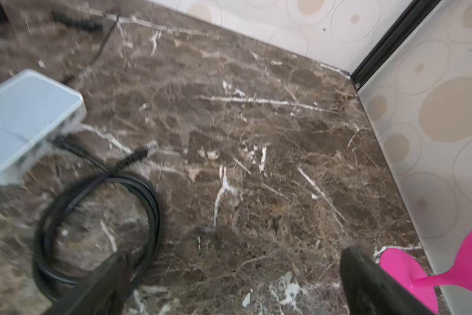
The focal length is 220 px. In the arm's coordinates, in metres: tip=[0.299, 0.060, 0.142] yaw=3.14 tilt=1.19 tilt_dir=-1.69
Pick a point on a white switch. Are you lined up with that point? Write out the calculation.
White switch: pixel (3, 122)
Where the gripper would land, going straight down: (193, 297)
Offset right in the image ≈ -0.193 m
Offset up in the image ≈ 0.121 m
Image right, in the arm's axes = (cos(yaw), sin(yaw)) = (cos(3.14), sin(3.14)) = (-1.000, 0.002)
Image up, in the arm's axes = (-sin(yaw), cos(yaw)) = (-0.002, -1.000)
Move = offset right × image right + offset up × image up = -0.193 × (-1.000, 0.002) + 0.121 × (-0.002, -1.000) = (0.193, -0.121) m
Target = tip + move = (0.299, 0.060) + (0.193, -0.121) = (0.492, -0.061) m
Distance to move = √(0.193² + (-0.121)²) = 0.228 m
Lined up (within 0.02 m)? 0.228 ≥ 0.02, so no
